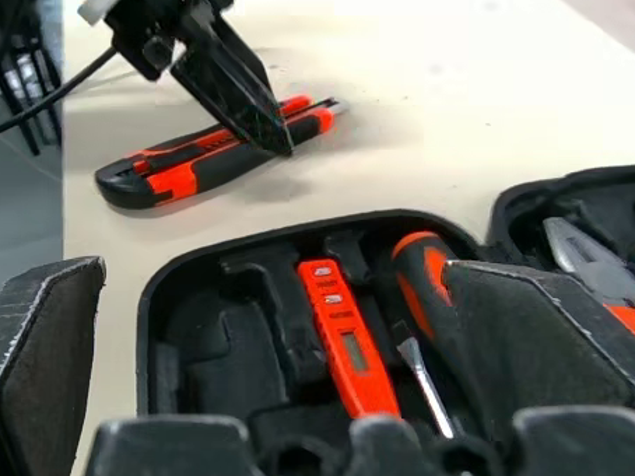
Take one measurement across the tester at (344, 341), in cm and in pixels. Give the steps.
Real span ≈ 1.8 cm
Edge pixels: (325, 348), (370, 332)
Span in pixels = √((370 - 325)² + (348 - 332)²) = 48 px
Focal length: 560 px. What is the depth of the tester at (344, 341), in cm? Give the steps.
Depth = focal length × real span / span in pixels = 560 × 1.8 / 48 = 21.0 cm
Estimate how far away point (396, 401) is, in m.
0.199
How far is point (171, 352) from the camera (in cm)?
20.1
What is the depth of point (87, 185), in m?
0.300
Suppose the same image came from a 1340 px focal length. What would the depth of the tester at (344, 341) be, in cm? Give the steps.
Depth = focal length × real span / span in pixels = 1340 × 1.8 / 48 = 50.2 cm
